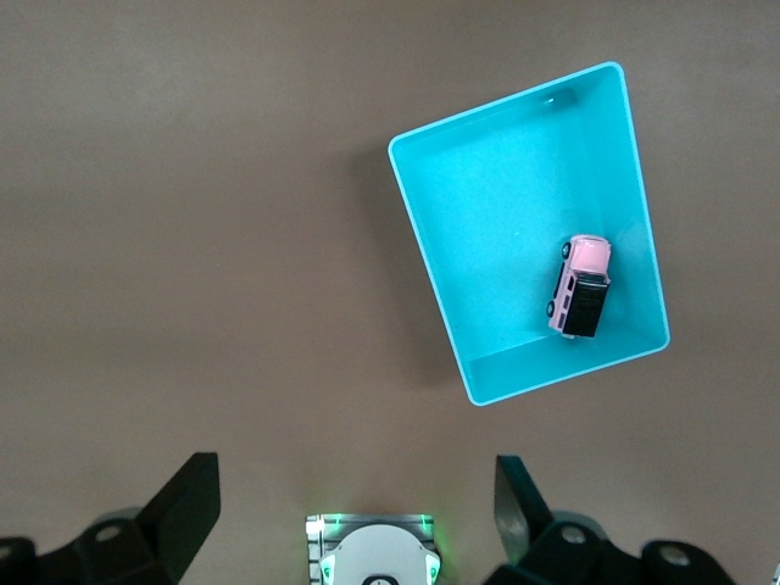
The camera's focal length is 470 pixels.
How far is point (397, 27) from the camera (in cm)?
53.3
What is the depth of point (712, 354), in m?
0.66
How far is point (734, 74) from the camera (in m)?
0.55
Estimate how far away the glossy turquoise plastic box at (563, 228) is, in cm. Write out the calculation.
Real size ≈ 25.8 cm
Opposite edges: (429, 273), (644, 202)
Size in the image = √((644 - 429)² + (273 - 202)²) = 226 px
Distance from the camera = focal length · real size / size in the image = 470 · 25.8 / 226 = 53.7 cm
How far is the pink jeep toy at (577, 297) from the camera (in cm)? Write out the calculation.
Real size ≈ 12.8 cm
Opposite edges: (567, 337), (593, 235)
Size in the image = √((593 - 567)² + (337 - 235)²) = 105 px
Distance from the camera = focal length · real size / size in the image = 470 · 12.8 / 105 = 57.3 cm
